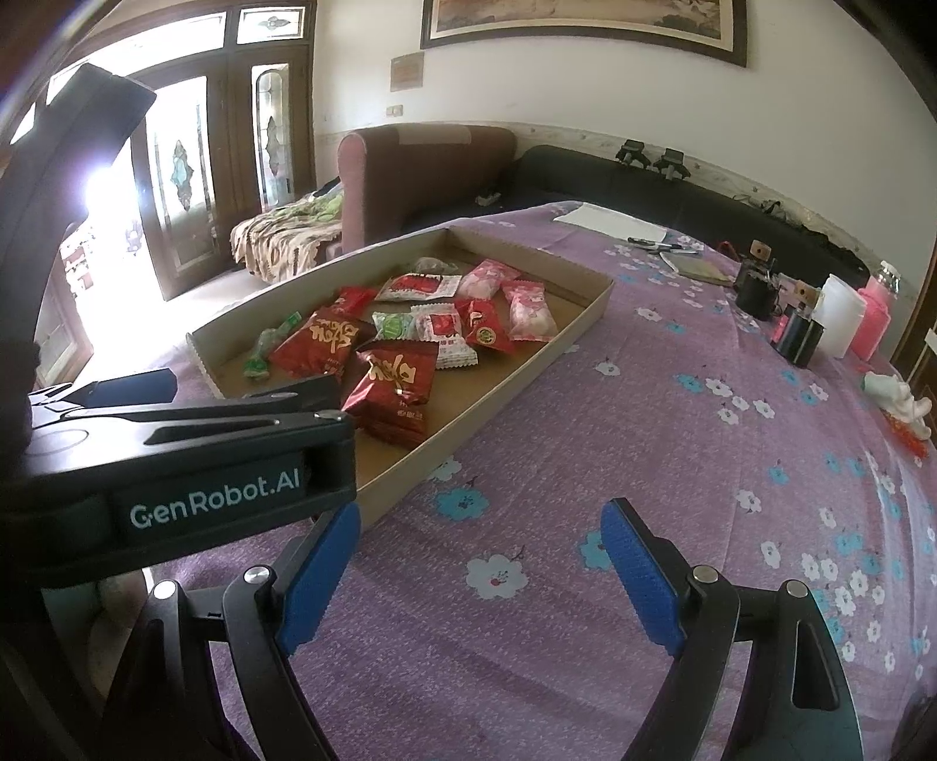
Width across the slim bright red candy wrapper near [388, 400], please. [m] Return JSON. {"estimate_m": 0.041}
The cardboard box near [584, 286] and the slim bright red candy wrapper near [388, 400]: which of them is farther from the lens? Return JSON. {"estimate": "cardboard box"}
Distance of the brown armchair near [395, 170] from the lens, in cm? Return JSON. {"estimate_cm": 117.4}
